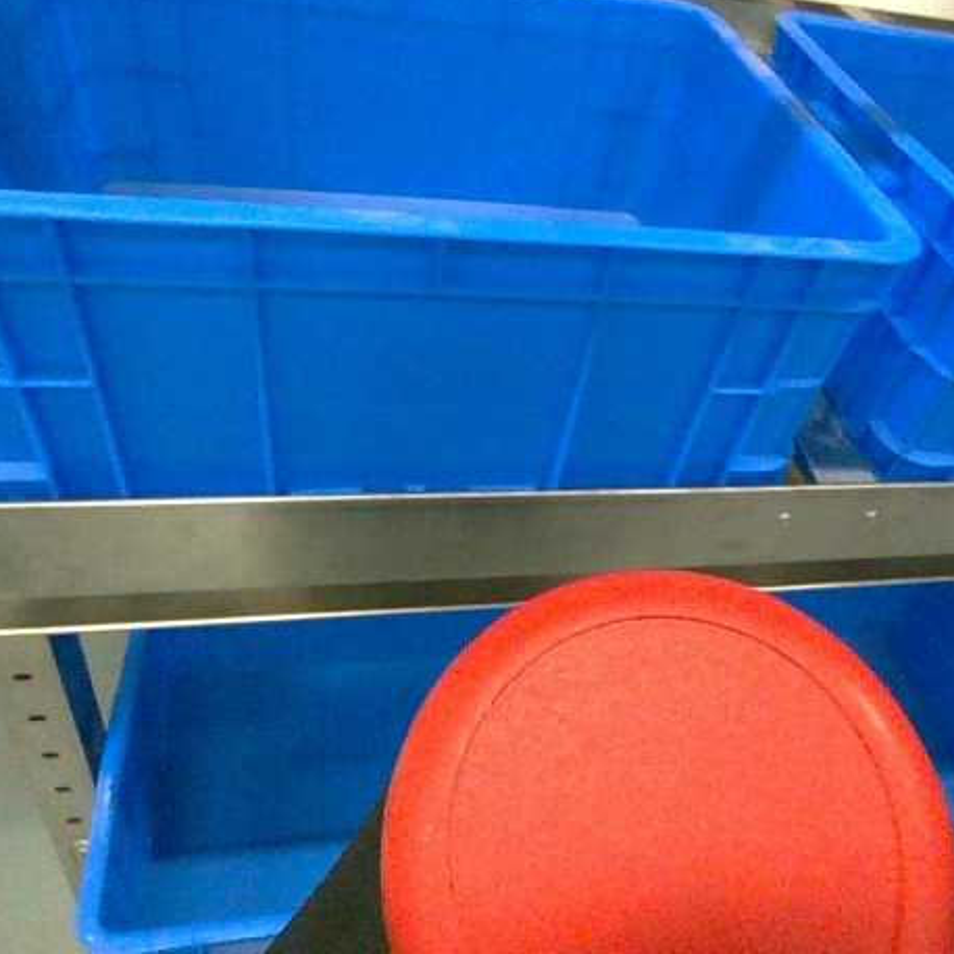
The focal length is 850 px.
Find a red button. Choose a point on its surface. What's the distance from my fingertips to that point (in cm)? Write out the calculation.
Where the fingertips would meet: at (619, 668), depth ≈ 10.0 cm
Red button: at (671, 777), depth ≈ 6.9 cm
Ahead = object depth - fingertip depth = 6.9 - 10.0 = -3.1 cm
Right of the fingertips ≈ 0.2 cm
Down from the fingertips ≈ 0.2 cm
Straight-line distance = sqrt(ahead^2 + right^2 + down^2) = sqrt((-3.1)^2 + 0.2^2 + 0.2^2) = 3.1 cm
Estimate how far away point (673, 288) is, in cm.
34.8
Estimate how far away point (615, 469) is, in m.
0.422
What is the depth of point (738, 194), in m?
0.513
